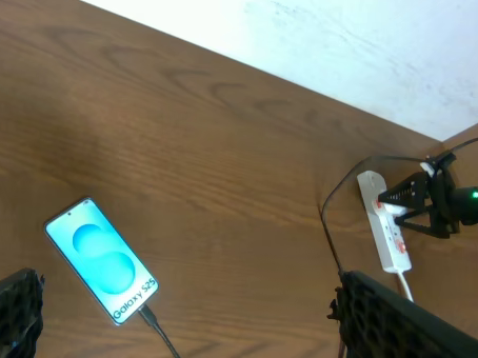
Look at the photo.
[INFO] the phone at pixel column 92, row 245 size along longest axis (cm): 14
